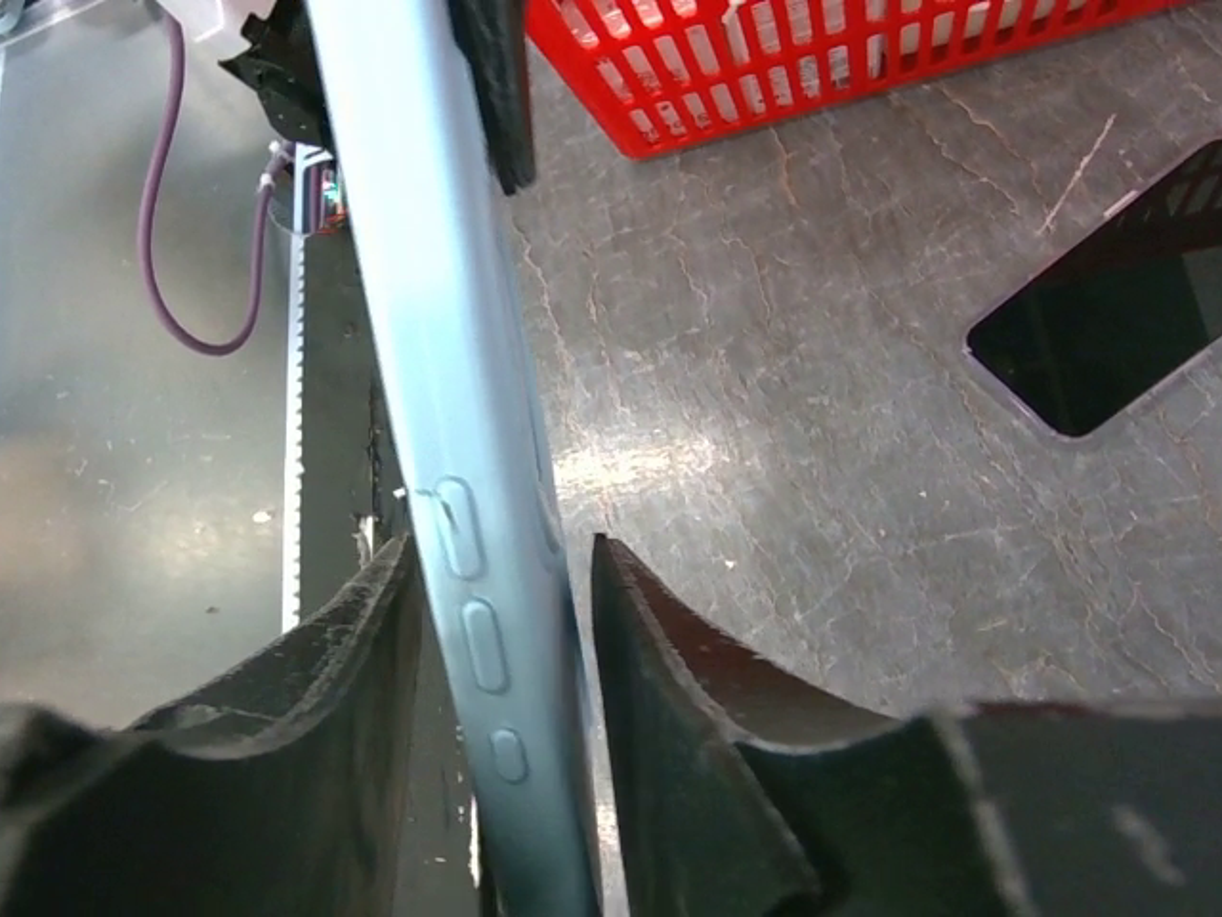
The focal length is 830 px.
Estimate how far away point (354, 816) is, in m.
0.085
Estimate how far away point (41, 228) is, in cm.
69.7
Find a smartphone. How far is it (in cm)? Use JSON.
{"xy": [1215, 239], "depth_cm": 36.2}
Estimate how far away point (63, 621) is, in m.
0.581
